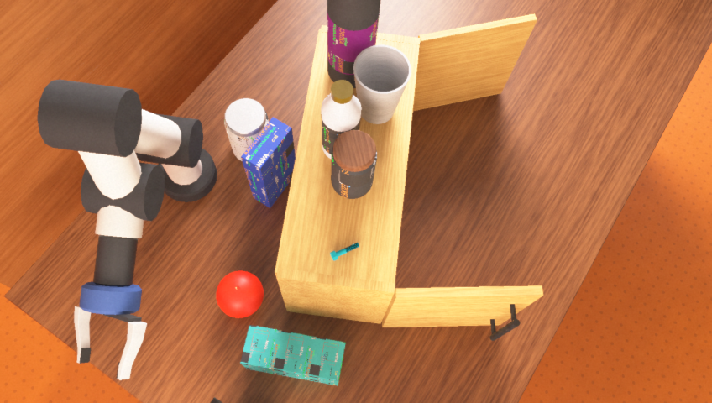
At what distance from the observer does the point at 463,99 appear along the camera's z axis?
4.160ft

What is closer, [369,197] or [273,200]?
[369,197]

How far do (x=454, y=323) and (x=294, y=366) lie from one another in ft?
0.98

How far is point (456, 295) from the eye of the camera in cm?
87.0

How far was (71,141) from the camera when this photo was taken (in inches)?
28.24

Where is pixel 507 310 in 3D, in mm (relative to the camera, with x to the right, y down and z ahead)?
(246, 176, 973)

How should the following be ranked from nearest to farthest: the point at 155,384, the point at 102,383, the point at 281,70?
the point at 155,384 < the point at 281,70 < the point at 102,383

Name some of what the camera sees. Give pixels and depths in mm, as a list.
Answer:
- jar (244, 123): 1095 mm
- box (293, 355): 982 mm

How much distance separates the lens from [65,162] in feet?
4.24

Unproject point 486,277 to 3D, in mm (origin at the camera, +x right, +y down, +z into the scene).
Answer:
(247, 144, 1135)

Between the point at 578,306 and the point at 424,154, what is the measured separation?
102.0 centimetres

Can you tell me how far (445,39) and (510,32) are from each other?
12.7 cm

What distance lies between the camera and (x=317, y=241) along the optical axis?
89.1 cm

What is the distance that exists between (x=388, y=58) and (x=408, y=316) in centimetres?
42.2

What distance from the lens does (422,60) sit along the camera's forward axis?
3.573ft

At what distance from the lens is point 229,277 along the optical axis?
3.428ft

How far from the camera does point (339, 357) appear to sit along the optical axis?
38.74 inches

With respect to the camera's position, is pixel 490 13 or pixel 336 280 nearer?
pixel 336 280
